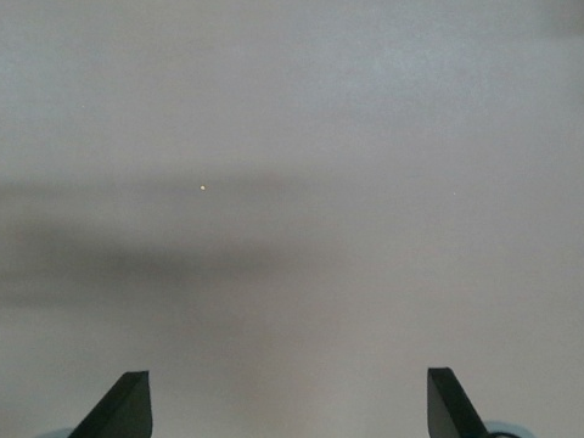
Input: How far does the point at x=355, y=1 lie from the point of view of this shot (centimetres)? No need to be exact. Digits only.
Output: 53
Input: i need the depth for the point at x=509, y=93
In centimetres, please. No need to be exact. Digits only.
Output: 54
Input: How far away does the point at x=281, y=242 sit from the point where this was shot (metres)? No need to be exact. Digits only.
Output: 0.61
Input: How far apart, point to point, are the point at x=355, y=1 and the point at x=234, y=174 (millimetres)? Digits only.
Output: 250
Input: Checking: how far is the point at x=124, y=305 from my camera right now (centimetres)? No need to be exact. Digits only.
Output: 65
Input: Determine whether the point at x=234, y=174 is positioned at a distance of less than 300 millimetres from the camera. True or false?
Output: false
